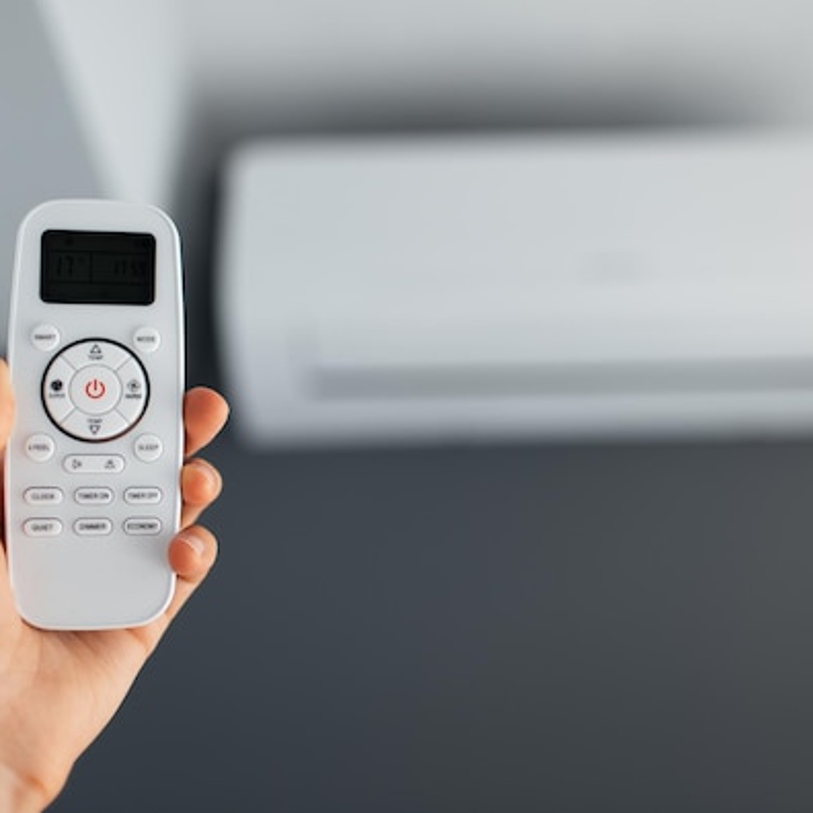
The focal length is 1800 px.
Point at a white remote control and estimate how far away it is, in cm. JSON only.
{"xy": [93, 415], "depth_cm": 63.2}
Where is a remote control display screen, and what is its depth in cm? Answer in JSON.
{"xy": [97, 267], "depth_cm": 64.1}
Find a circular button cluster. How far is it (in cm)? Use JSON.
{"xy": [95, 391], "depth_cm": 63.3}
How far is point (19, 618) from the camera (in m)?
0.626
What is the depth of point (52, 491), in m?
0.628
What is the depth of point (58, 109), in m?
0.827
